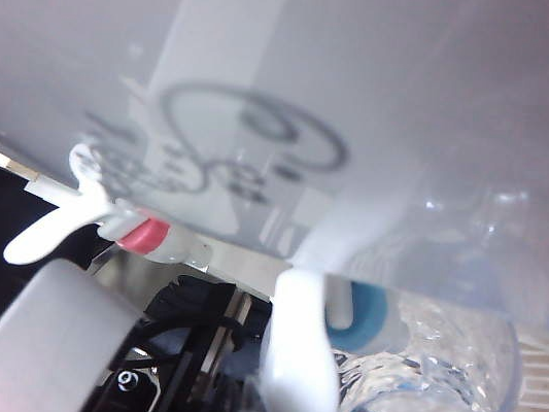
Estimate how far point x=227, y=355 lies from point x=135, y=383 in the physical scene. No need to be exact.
I'd say 3 cm.

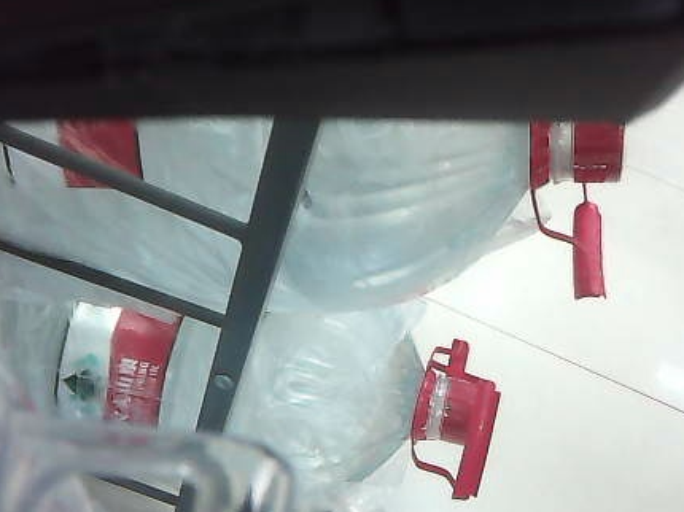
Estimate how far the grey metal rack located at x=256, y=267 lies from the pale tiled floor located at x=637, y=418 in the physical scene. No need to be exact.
I'd say 88 cm.

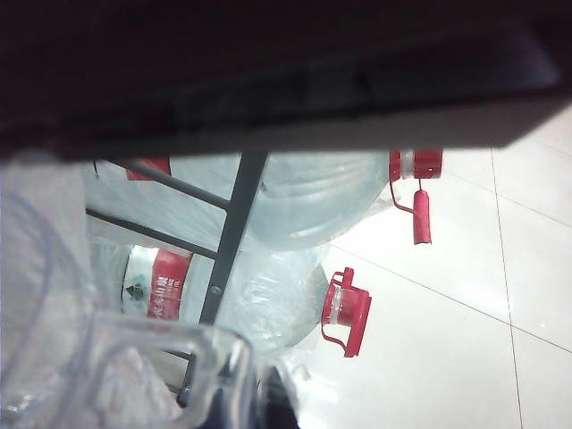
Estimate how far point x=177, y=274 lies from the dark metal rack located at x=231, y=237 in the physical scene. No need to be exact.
I'd say 28 cm.

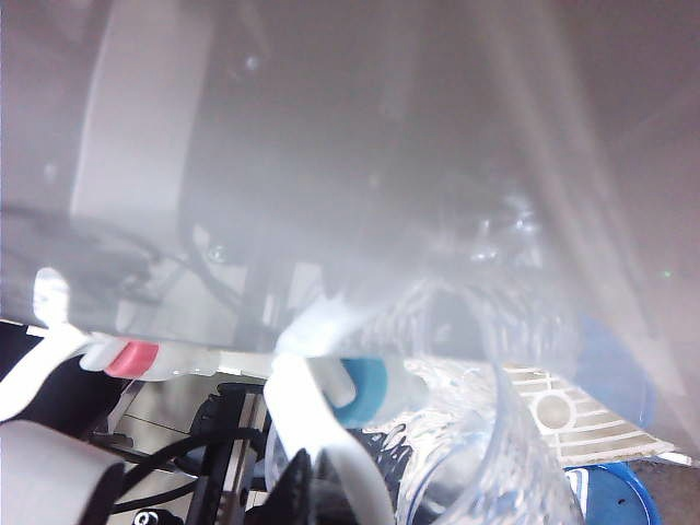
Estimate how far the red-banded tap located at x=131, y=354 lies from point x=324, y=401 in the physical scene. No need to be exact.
I'd say 11 cm.

